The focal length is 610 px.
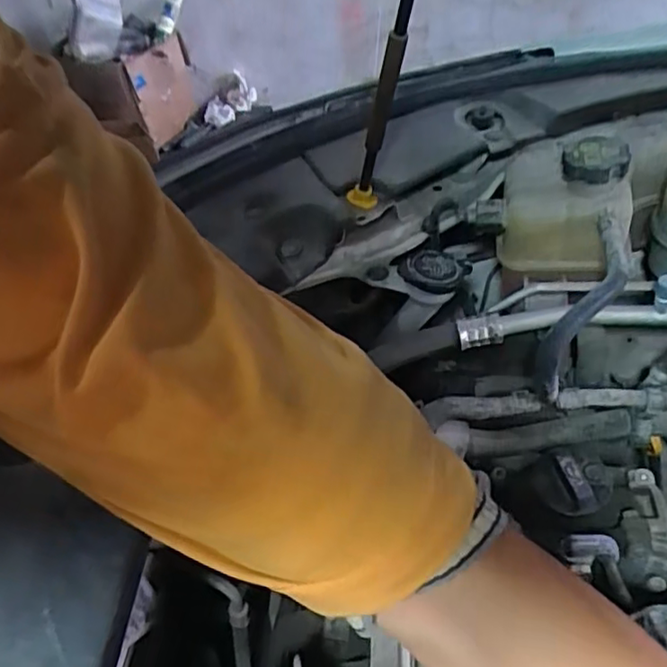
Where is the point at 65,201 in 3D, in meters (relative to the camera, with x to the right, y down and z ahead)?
(-0.072, -0.035, 0.163)

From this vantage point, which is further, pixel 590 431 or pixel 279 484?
pixel 590 431

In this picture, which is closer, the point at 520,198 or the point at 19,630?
the point at 19,630

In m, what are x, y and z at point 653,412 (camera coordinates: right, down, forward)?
(0.241, 0.059, 0.460)

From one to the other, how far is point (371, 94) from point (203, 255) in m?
0.482

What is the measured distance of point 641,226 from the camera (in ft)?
2.033

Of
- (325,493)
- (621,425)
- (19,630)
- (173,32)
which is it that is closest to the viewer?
(325,493)

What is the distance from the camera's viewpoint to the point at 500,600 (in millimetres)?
199

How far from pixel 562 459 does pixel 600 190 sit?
22.5 centimetres

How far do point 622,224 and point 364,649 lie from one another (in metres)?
0.454

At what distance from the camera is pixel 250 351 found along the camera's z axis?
0.188 meters

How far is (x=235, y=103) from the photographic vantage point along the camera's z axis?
6.178 ft

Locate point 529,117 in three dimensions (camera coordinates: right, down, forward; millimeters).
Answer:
(184, -202, 573)

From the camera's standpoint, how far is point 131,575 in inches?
13.25

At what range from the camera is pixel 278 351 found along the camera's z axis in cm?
19.6

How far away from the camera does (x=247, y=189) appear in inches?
24.48

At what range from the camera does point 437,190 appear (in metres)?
0.600

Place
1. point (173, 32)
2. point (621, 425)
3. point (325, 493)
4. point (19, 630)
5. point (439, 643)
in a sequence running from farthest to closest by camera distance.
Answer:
point (173, 32), point (621, 425), point (19, 630), point (439, 643), point (325, 493)

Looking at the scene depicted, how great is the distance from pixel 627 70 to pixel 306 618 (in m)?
0.621

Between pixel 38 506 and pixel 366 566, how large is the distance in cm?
26.1

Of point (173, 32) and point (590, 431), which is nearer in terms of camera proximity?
point (590, 431)

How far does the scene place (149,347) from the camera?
0.575ft

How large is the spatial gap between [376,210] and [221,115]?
1494 mm
